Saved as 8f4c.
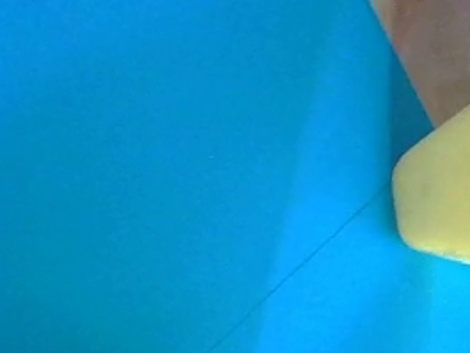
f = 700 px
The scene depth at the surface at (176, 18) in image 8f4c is 10.4 centimeters.
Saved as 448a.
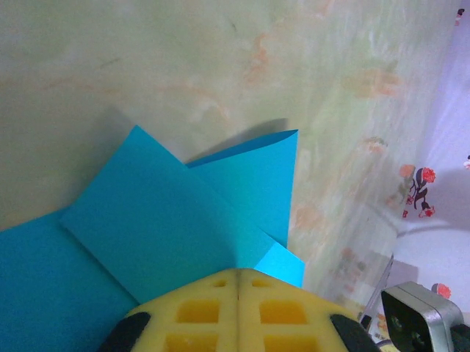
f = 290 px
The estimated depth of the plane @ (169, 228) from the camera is 6.5 centimeters.
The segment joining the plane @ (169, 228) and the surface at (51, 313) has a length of 2.6 centimeters.
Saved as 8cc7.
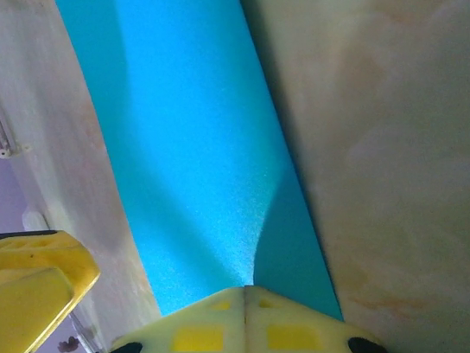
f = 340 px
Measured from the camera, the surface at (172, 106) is 8.7 centimeters away.
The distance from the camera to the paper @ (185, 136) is 8.7 centimeters.
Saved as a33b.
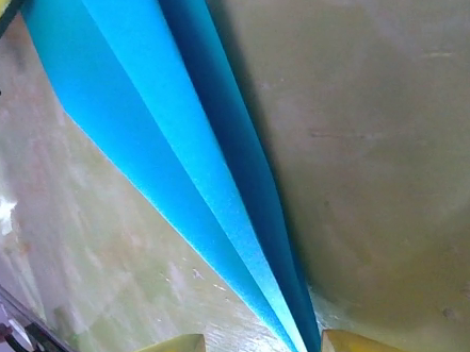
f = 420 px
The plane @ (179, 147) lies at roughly 10.4 centimeters from the camera.
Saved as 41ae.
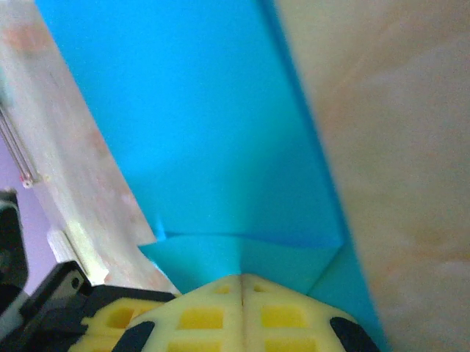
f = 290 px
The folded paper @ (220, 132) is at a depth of 7.4 centimeters.
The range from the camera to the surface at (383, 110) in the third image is 4.8 centimeters.
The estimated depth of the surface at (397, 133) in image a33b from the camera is 6.6 centimeters.
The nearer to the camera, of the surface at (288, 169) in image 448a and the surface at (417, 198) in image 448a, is the surface at (288, 169) in image 448a.
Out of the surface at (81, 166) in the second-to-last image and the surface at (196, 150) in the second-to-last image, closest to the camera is the surface at (196, 150) in the second-to-last image.
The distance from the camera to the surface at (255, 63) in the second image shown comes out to 8.2 centimeters.
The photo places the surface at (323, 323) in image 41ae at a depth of 6.2 centimeters.
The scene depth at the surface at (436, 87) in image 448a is 49.8 centimeters.
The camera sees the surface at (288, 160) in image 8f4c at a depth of 11.1 centimeters.
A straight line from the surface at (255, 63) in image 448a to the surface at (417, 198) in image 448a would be 64.1 centimeters long.
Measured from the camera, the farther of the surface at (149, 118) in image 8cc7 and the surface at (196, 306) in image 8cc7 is the surface at (149, 118) in image 8cc7.
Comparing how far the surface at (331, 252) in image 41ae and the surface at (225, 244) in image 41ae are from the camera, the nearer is the surface at (331, 252) in image 41ae.
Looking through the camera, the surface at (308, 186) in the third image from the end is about 6.5 centimeters away.
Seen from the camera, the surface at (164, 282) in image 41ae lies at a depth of 16.2 centimeters.
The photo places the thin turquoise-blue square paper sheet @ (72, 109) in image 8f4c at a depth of 9.3 centimeters.
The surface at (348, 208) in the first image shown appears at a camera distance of 11.6 centimeters.
